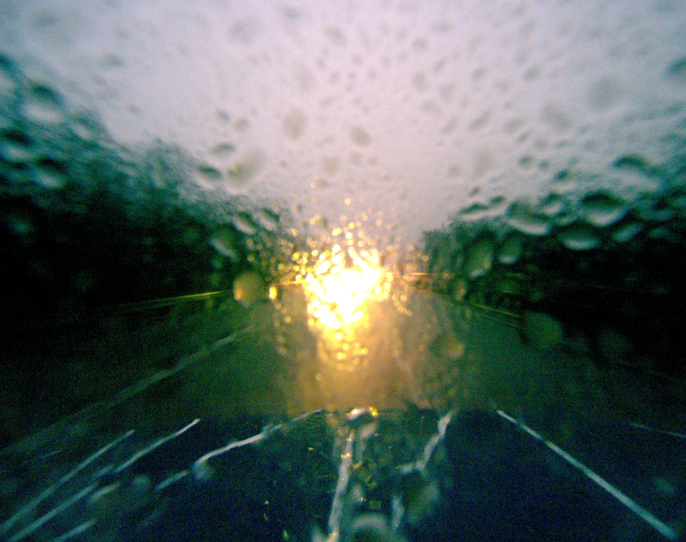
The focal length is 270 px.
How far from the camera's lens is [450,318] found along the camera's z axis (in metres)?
9.46

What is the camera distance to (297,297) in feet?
62.7

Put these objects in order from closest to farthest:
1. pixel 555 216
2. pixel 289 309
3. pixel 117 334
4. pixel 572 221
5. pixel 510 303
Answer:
1. pixel 117 334
2. pixel 510 303
3. pixel 289 309
4. pixel 572 221
5. pixel 555 216

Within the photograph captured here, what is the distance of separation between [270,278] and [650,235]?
4497 cm

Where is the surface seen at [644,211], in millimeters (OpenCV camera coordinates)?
(38318, -7524, 32349)

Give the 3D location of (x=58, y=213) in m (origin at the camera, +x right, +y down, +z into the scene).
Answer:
(-25.05, -5.07, 26.04)

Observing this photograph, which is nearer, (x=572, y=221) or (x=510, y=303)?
(x=510, y=303)

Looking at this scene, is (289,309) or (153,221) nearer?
(289,309)

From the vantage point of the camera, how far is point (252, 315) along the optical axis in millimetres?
11732

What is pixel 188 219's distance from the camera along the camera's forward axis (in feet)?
126

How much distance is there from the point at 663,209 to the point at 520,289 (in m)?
42.9

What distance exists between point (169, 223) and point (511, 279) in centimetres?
4131

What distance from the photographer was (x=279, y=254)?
72717 mm

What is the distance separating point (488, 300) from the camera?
12582 mm

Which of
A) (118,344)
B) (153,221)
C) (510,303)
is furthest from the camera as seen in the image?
(153,221)

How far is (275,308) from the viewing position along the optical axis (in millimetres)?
13777

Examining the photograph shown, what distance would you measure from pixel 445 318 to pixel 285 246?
6394 centimetres

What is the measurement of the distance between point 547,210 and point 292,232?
55.7 meters

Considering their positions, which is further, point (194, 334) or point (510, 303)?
point (510, 303)

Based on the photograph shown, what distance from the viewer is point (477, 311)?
35.3ft

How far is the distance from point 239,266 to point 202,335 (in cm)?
1978

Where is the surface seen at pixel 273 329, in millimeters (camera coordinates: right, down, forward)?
(-2075, 1790, 8499)

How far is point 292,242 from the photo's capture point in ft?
226
